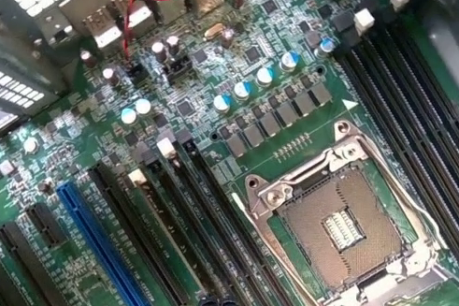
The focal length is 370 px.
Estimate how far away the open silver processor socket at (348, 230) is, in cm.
19.5
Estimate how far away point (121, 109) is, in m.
0.202
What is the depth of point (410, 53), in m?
0.189
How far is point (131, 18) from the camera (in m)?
0.183
